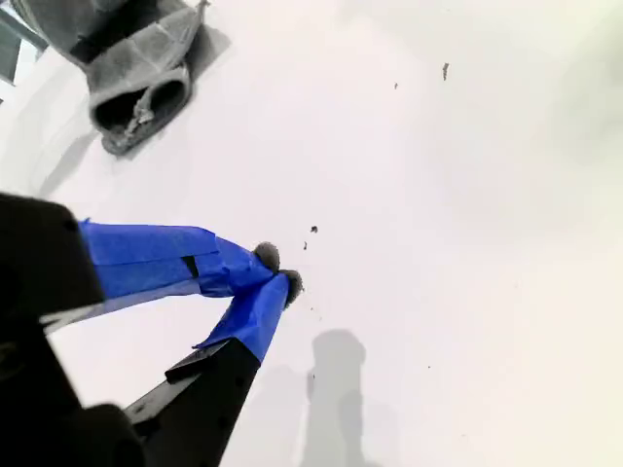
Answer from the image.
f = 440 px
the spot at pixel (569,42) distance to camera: 0.154 m
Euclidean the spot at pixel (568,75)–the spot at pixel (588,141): 0.027 m
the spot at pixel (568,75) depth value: 0.151 m
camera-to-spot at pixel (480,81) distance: 0.170 m
